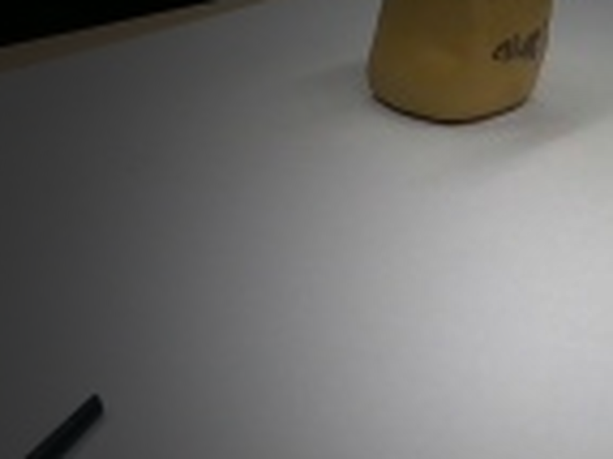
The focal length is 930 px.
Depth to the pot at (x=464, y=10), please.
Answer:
0.42 m
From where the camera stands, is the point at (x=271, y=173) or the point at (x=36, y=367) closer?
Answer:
The point at (x=36, y=367)
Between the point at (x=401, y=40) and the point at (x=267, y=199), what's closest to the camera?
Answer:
The point at (x=267, y=199)
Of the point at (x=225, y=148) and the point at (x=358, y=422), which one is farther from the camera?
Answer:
The point at (x=225, y=148)
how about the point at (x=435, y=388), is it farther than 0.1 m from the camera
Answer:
Yep
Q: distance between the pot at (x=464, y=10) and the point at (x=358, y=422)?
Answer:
0.23 m
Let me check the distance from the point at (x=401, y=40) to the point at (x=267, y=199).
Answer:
0.12 m
